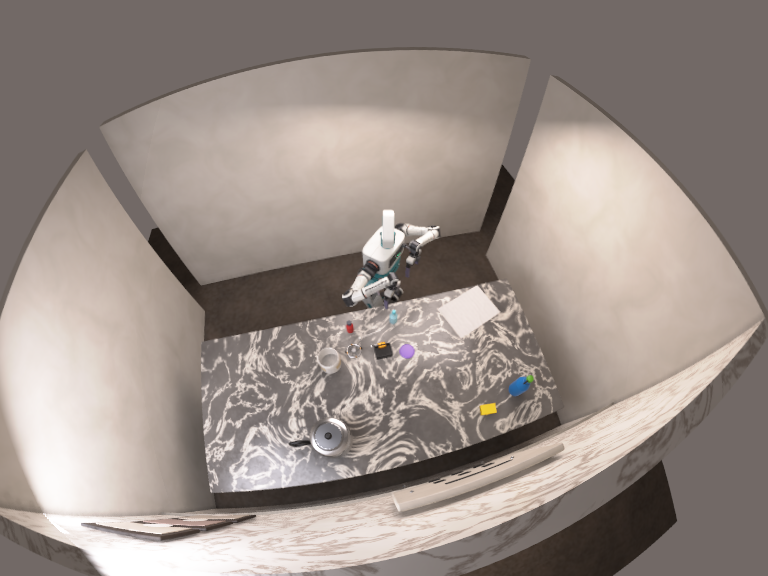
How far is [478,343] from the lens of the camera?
7.430 ft

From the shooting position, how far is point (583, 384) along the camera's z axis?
91.52 inches

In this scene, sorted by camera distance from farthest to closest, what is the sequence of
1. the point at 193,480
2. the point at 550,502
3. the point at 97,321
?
the point at 193,480 → the point at 97,321 → the point at 550,502

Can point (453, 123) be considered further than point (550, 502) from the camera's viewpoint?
Yes

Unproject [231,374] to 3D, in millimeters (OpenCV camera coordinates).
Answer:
(-1127, 639, 2099)

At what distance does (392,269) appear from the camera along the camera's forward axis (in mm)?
2424

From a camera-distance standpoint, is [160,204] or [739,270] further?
[160,204]

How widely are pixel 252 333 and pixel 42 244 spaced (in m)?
1.663

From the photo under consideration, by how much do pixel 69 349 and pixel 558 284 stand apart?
11.959ft

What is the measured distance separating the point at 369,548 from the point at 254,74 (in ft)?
8.651

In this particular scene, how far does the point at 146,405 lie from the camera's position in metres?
1.802

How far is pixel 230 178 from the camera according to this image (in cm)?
249.3

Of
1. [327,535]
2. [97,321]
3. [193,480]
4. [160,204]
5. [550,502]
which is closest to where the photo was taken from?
[550,502]

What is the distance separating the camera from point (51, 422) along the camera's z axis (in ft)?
2.818

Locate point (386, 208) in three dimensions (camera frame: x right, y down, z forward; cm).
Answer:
(2.7, -85.5, 333.7)

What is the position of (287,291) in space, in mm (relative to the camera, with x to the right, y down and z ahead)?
(-1107, 40, 3524)

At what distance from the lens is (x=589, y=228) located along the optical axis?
2.004 metres

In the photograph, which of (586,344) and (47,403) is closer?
(47,403)

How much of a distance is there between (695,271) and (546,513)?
5.404 ft

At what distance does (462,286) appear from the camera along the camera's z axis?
358.4 cm

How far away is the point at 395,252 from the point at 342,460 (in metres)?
1.472

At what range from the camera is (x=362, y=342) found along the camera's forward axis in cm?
226.6

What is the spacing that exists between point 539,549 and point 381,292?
10.268ft
